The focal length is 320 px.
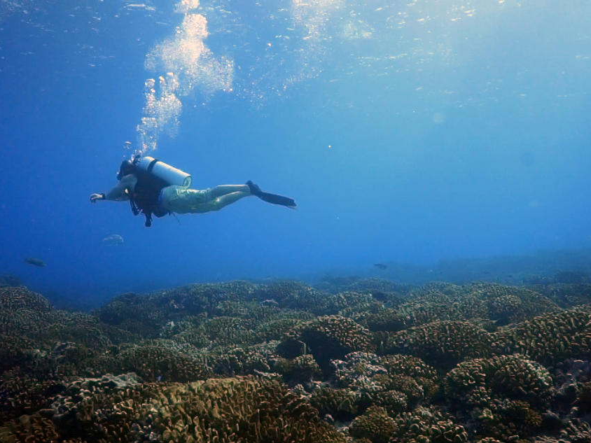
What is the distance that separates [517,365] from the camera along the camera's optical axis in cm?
533

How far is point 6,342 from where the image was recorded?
746 centimetres

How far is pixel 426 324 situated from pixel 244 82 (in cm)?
4956

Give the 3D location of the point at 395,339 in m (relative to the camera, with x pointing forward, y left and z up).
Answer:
(7.69, -2.35, -2.78)

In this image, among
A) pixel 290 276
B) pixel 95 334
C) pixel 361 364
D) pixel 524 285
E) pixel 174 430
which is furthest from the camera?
pixel 290 276

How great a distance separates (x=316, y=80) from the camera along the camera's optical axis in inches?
2059

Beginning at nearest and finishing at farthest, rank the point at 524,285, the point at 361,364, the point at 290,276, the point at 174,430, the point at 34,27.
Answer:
the point at 174,430, the point at 361,364, the point at 524,285, the point at 34,27, the point at 290,276

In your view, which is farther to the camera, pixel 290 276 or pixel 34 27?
pixel 290 276

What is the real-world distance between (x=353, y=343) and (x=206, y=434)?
466 centimetres

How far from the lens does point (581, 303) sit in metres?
13.4

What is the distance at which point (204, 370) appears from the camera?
646cm

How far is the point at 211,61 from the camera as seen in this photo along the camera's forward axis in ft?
137

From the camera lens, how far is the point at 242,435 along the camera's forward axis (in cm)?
365

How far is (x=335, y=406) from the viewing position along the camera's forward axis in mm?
5337

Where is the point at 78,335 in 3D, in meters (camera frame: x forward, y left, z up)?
(10.46, 7.07, -3.72)

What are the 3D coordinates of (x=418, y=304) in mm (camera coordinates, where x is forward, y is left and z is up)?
(11743, -4417, -2981)

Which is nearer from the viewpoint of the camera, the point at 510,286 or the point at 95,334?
the point at 95,334

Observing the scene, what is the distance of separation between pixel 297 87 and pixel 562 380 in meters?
56.1

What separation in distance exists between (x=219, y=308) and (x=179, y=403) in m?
10.2

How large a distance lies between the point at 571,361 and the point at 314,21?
39.1 m

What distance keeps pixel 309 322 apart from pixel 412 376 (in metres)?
2.86

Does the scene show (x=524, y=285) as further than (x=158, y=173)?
Yes

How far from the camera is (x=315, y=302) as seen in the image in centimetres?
1515
